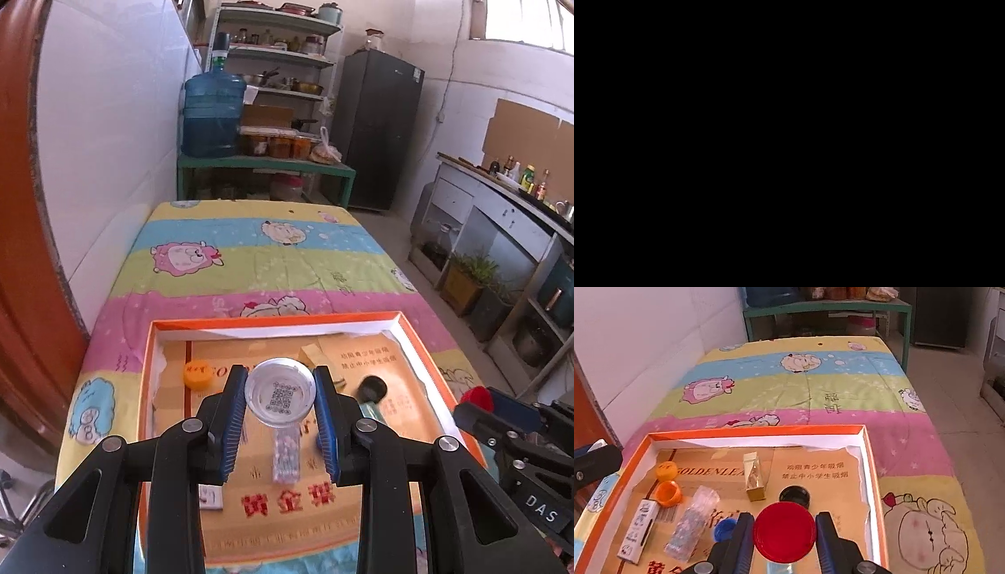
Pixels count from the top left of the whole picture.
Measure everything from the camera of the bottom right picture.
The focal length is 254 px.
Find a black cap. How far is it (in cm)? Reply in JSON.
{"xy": [795, 495], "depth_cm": 24.6}
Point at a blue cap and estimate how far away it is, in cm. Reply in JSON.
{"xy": [725, 529], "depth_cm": 23.0}
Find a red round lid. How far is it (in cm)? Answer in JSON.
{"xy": [784, 532], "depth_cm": 11.5}
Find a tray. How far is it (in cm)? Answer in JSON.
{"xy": [755, 430], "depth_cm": 30.9}
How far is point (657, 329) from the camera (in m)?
0.459
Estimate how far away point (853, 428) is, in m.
0.290
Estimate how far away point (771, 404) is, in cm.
40.3
